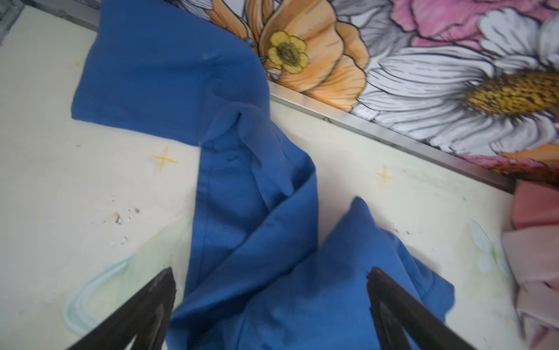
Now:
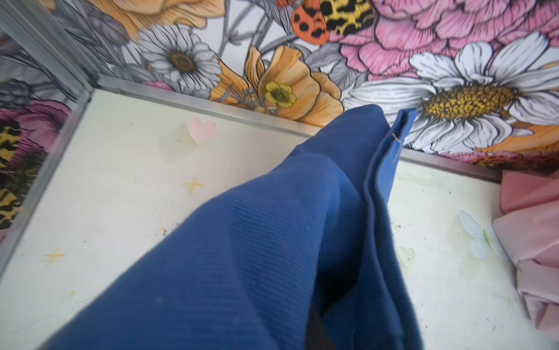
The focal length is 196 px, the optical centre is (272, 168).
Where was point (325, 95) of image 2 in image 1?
[347, 61]
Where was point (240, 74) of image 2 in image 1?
[238, 13]
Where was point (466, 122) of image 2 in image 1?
[507, 120]
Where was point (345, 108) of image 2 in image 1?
[368, 83]
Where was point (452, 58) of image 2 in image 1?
[540, 23]
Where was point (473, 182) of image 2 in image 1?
[487, 189]
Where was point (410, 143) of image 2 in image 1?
[429, 138]
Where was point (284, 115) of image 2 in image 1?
[288, 84]
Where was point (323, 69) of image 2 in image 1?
[355, 20]
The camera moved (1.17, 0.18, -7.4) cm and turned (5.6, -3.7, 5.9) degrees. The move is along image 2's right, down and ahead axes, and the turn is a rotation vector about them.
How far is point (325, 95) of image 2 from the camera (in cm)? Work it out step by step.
Match in image 1: (347, 61)
Lens distortion: small, but non-square pixels can throw off triangulation
Estimated depth ≈ 33.7 cm
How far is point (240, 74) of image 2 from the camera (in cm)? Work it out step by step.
Match in image 1: (238, 13)
Lens distortion: small, but non-square pixels can throw off triangulation
Estimated depth ≈ 32.6 cm
